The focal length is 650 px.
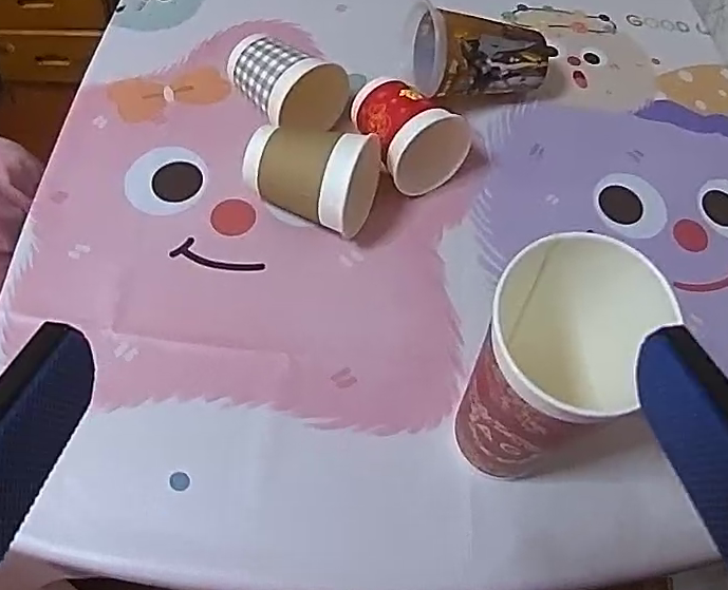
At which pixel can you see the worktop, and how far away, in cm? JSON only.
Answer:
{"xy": [280, 476], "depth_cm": 42.6}

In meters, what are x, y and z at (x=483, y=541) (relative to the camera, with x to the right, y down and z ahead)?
(0.077, 0.170, 0.412)

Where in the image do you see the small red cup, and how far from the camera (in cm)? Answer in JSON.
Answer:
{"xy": [411, 133], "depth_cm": 48.9}

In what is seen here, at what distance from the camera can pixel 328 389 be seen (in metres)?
0.46

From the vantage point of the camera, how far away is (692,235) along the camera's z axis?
54.3 cm

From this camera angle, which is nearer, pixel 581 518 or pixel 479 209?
pixel 581 518

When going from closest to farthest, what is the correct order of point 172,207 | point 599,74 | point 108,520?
point 108,520, point 172,207, point 599,74

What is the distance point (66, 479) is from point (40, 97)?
4.299 ft

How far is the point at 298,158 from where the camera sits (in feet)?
1.57

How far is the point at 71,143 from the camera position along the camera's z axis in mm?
548

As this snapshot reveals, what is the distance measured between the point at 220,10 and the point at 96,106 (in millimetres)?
188

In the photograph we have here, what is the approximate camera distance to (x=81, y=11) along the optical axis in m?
1.21

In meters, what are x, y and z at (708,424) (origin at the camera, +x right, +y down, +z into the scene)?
(0.055, 0.024, 0.095)

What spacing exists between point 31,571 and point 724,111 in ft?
2.60

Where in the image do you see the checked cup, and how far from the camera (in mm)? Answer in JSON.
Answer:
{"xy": [286, 81], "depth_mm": 508}

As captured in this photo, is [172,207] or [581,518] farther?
[172,207]

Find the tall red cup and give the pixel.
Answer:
(554, 368)

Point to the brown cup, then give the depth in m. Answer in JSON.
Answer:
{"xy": [311, 182], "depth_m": 0.477}

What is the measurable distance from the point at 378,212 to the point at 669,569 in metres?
0.37

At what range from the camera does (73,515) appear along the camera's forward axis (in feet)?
1.30

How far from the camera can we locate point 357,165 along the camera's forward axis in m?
0.47

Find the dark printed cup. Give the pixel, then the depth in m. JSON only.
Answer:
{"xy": [477, 54], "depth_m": 0.542}

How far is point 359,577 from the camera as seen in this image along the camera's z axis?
1.303 feet
